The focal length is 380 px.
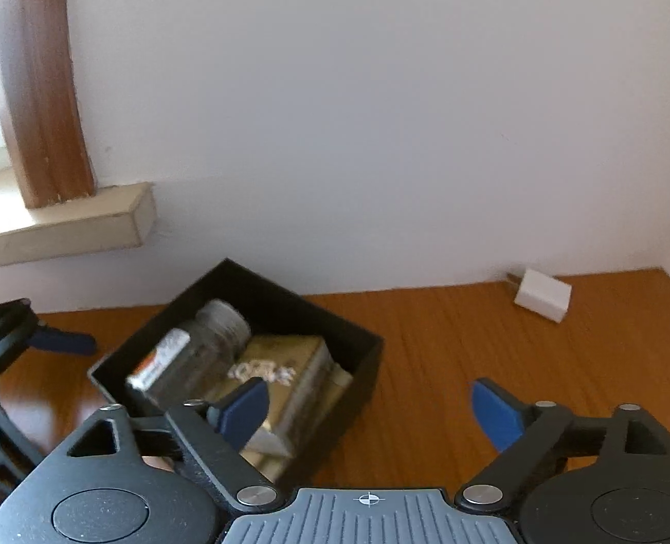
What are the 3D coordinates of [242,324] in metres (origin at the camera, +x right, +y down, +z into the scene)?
(-0.054, 0.030, 0.219)

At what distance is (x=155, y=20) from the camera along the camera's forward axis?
15.1 centimetres

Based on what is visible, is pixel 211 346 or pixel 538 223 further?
pixel 538 223

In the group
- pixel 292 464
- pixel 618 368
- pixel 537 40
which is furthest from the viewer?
pixel 618 368

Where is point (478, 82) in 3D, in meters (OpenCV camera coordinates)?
(0.081, -0.112, 0.195)

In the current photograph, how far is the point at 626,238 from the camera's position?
0.945 ft

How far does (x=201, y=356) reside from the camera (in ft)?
0.645

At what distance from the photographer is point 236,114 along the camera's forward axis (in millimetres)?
195

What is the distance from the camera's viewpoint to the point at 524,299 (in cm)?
27.0

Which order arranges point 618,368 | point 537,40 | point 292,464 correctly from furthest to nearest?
1. point 618,368
2. point 537,40
3. point 292,464

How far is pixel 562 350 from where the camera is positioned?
0.243m

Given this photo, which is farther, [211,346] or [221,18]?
[211,346]

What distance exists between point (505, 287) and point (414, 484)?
18.5 cm

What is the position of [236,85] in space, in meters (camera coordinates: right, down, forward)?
(-0.053, -0.099, 0.183)

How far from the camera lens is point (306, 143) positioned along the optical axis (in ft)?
0.694

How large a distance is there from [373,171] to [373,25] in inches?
3.52

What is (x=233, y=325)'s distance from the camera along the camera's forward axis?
21.5 centimetres

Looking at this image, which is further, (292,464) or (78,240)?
(78,240)

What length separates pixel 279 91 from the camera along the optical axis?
19.0cm

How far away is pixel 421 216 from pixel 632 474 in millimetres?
219

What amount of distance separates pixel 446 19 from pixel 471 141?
0.262ft

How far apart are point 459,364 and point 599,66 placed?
22.8 centimetres

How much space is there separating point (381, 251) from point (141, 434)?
0.217 meters
